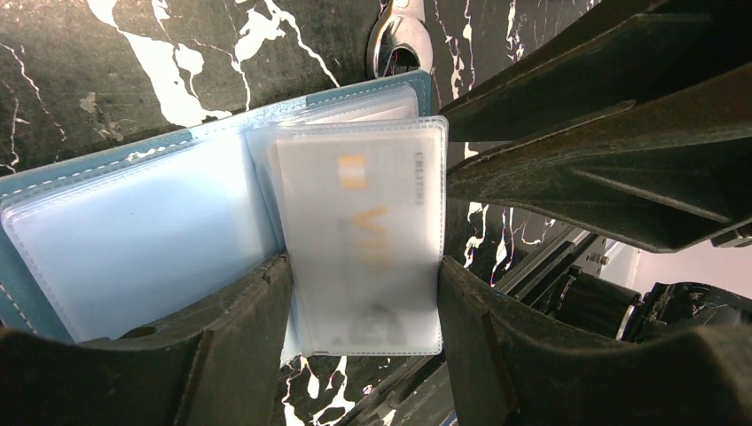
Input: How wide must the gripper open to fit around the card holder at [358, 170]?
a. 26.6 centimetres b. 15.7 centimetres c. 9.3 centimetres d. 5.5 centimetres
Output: d
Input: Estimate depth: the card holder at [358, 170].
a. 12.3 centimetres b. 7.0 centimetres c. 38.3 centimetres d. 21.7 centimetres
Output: a
